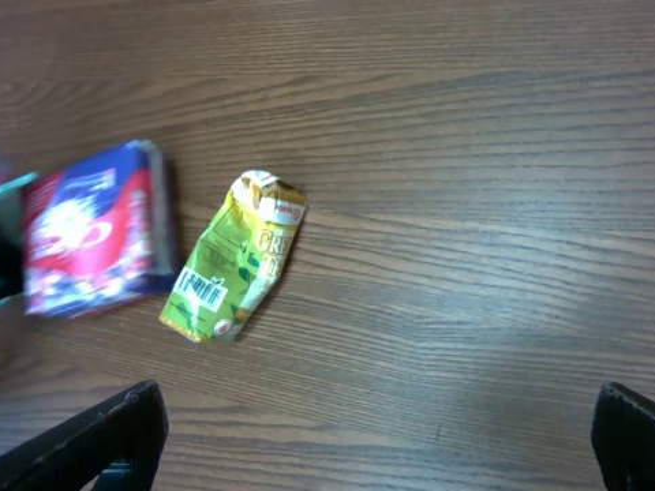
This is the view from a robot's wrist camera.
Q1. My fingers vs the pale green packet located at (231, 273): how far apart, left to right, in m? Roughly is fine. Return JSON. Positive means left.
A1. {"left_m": 0.11}

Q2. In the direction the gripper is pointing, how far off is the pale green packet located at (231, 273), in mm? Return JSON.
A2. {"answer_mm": 220}

